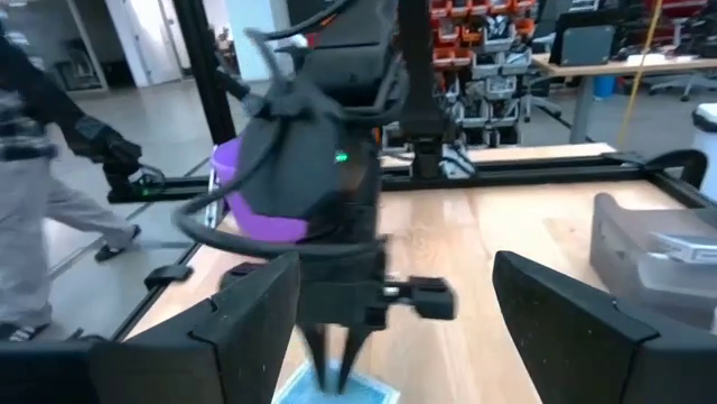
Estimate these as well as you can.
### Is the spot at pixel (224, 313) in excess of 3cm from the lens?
yes

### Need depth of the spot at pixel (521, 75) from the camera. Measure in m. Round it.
roughly 2.14m

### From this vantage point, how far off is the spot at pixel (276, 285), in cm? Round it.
roughly 8cm

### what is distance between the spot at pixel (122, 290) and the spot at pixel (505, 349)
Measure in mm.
roughly 2033mm

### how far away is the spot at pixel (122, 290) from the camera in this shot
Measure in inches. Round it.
roughly 72in

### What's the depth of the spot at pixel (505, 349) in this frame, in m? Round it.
roughly 0.35m

